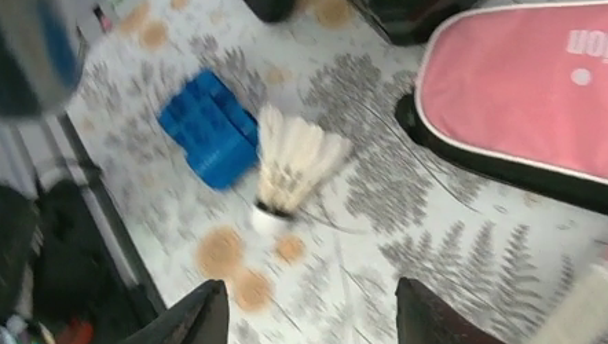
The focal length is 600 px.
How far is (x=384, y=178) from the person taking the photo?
1.295 ft

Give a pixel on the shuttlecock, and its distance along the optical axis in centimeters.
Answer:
(292, 165), 38.2 centimeters

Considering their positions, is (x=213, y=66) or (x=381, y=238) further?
(x=213, y=66)

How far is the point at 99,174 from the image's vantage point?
1.646 ft

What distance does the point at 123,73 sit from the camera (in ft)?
1.755

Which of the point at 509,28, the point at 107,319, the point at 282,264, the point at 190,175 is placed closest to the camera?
the point at 509,28

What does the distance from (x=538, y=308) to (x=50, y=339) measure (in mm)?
349

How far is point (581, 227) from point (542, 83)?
3.45 inches

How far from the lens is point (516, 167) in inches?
13.74

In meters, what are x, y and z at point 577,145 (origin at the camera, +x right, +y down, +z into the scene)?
(0.155, -0.015, 0.336)

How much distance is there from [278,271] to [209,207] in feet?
0.261

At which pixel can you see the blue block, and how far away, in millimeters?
(209, 128), 418 millimeters

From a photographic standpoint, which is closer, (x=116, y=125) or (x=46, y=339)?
(x=46, y=339)

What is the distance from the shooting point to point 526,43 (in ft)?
1.198

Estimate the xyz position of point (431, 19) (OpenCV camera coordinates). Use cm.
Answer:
(8.2, -9.7, 39.0)

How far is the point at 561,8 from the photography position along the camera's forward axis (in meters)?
0.367

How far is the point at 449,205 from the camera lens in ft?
1.214

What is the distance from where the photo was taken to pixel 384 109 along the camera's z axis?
0.414 metres

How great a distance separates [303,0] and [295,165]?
0.530ft
